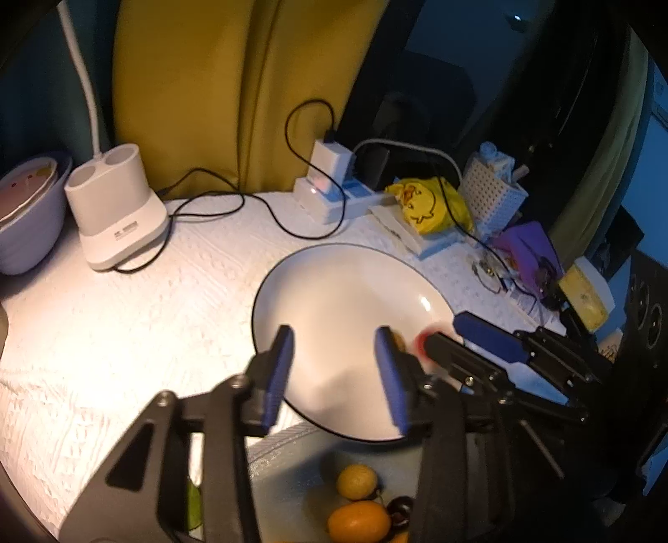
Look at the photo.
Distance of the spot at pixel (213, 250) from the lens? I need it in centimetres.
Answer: 23.0 centimetres from the camera.
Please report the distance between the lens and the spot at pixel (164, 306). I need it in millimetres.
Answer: 174 millimetres, roughly.
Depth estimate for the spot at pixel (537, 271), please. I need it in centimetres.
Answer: Around 32.9 centimetres.
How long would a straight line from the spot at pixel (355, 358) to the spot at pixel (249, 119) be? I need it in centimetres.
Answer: That's roughly 26.4 centimetres.
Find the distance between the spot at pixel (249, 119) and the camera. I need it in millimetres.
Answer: The depth is 237 millimetres.
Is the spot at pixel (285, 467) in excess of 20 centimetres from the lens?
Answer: No.
